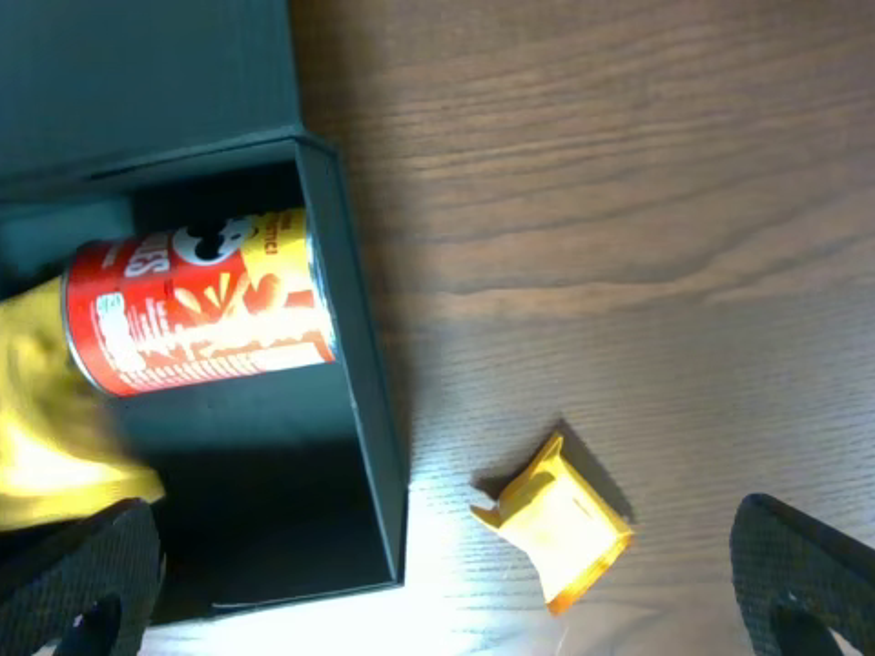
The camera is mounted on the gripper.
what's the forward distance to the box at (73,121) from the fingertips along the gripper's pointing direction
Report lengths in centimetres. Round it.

15 centimetres

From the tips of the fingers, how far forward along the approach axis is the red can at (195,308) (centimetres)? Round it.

13 centimetres

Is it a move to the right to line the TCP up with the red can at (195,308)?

no

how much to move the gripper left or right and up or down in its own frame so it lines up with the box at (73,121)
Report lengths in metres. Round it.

left: 0.13 metres, up: 0.05 metres

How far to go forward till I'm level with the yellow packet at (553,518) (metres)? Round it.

0.16 metres

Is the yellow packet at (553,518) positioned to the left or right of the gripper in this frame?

right

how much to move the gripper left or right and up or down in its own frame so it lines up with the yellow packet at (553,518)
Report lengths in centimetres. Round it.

right: 6 centimetres, down: 14 centimetres

